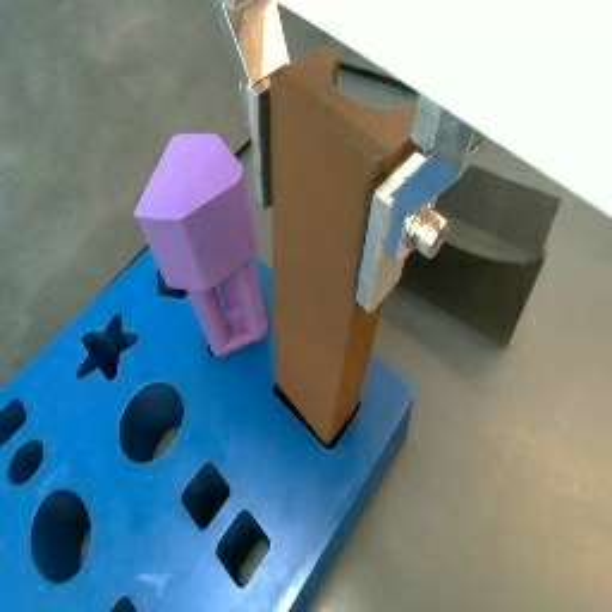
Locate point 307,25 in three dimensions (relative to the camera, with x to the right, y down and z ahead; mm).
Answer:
(11, -293, 513)

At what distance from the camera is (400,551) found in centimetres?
23.3

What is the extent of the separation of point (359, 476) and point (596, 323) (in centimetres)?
22.4

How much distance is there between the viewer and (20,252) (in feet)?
1.09

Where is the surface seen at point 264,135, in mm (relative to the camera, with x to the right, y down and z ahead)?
(-13, -48, 139)

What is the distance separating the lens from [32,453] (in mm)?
250

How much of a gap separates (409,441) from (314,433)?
0.08 metres

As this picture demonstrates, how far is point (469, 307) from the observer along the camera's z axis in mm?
295

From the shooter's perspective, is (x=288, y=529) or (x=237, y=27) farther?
(x=288, y=529)

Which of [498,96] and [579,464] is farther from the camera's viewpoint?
[579,464]

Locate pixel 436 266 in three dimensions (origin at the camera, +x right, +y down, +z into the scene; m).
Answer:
(0.108, -0.025, 0.294)

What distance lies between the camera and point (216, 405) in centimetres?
24.1

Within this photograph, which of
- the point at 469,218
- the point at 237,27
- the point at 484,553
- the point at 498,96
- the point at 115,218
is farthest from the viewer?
the point at 115,218

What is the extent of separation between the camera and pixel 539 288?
0.31 metres

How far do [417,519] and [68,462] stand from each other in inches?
8.81

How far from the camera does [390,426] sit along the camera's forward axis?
220 millimetres

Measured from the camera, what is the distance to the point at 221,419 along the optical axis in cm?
23.6

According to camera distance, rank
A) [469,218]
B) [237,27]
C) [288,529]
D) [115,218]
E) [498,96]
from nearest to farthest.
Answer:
[498,96]
[237,27]
[288,529]
[469,218]
[115,218]

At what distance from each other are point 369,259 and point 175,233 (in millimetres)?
102

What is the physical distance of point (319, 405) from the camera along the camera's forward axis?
20.1cm

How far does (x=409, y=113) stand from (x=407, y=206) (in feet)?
0.09

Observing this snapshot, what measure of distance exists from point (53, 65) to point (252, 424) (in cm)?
33.0

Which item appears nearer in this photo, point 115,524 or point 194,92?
point 115,524
